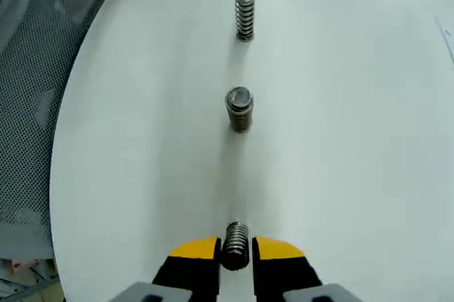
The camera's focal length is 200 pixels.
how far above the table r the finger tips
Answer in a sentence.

The fingertips are 24 mm off the table.

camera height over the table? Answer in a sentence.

The lens's height over the table is 157 mm.

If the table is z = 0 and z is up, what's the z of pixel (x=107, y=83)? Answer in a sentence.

Relative to the table, the height of pixel (x=107, y=83) is 0 mm.

